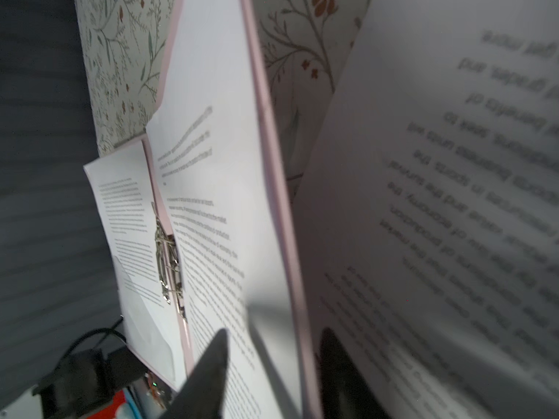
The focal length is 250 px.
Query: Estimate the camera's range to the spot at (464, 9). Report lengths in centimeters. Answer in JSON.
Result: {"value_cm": 6.6}
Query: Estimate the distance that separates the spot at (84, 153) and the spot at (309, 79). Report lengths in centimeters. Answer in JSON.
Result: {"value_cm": 68.5}
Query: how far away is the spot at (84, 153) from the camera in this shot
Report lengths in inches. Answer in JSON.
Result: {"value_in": 23.1}
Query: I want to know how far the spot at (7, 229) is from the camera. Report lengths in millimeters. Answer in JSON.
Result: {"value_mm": 527}
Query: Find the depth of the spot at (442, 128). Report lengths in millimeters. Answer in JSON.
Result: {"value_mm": 75}
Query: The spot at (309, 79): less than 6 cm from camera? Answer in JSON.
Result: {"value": false}
